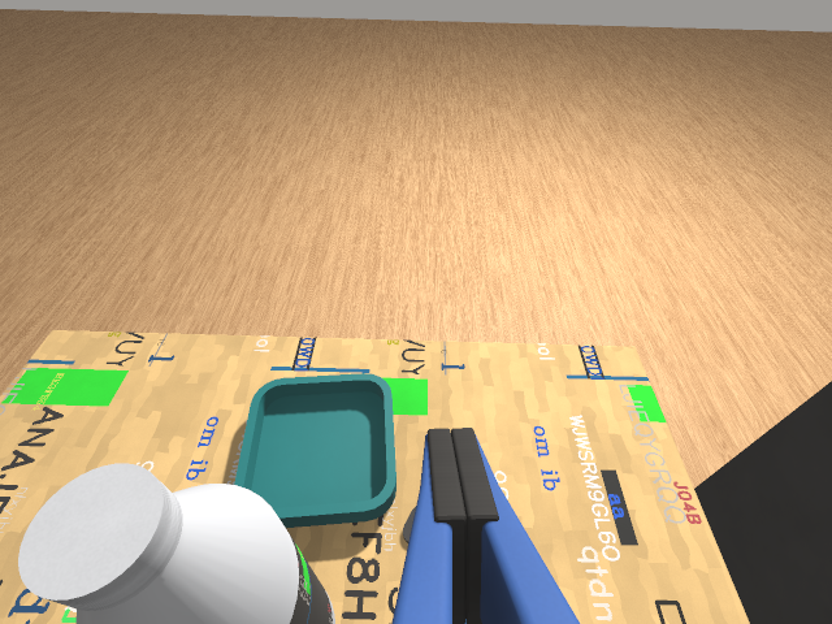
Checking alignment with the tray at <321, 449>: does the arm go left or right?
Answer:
Left, as far as I can tell.
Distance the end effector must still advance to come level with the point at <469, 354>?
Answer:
26.0 centimetres.
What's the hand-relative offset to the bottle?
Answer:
7.4 centimetres left, 2.0 centimetres down and 1.3 centimetres back in the hand's frame.
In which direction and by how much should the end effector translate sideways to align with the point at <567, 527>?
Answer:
I'd say 9.4 centimetres right.
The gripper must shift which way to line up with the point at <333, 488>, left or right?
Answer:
Pretty sure it's left.
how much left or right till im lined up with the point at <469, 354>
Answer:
Approximately 4.3 centimetres right.
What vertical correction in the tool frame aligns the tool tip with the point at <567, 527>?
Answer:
Move 13.6 centimetres down.
